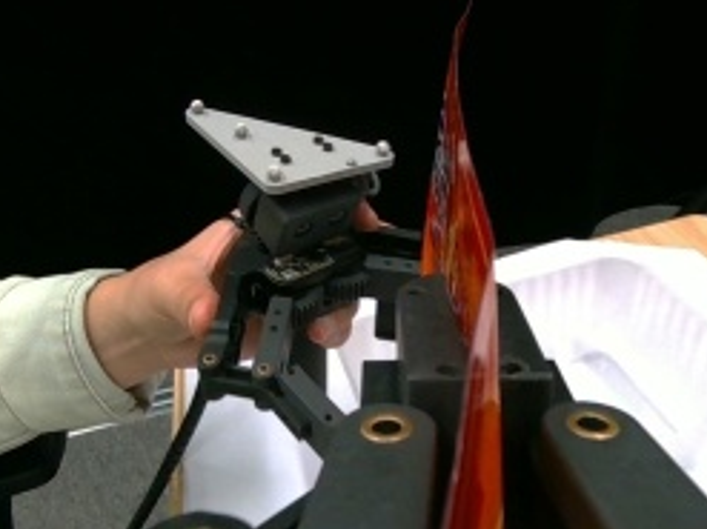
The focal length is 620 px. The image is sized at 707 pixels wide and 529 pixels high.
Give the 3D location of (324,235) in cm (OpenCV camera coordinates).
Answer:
(-1.3, -1.3, 29.2)

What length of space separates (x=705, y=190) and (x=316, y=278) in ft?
5.126

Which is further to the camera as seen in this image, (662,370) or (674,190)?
(674,190)

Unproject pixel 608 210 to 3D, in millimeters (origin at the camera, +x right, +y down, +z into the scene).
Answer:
(642, -137, 1525)

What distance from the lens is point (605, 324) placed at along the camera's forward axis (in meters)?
0.482

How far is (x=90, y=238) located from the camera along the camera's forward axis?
1.165 m

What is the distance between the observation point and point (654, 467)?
0.061 meters

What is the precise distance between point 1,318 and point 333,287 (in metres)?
0.199

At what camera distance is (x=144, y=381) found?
0.366 m

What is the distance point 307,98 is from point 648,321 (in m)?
0.877

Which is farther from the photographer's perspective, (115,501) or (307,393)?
(115,501)

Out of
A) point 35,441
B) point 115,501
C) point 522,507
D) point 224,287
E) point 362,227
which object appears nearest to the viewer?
point 522,507

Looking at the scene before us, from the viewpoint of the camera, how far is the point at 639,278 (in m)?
0.447

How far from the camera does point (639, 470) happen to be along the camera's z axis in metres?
0.061

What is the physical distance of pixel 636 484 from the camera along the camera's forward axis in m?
0.058

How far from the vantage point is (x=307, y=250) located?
0.954ft

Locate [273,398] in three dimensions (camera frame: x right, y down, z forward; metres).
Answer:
(-0.030, 0.051, 0.238)

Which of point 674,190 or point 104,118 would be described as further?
point 674,190

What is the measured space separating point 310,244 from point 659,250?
465mm

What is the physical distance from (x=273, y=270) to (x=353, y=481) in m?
0.221

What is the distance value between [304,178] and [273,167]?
1.4cm

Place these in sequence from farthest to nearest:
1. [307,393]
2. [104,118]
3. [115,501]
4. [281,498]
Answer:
[115,501] > [104,118] > [281,498] > [307,393]

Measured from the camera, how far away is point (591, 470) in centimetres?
6.1
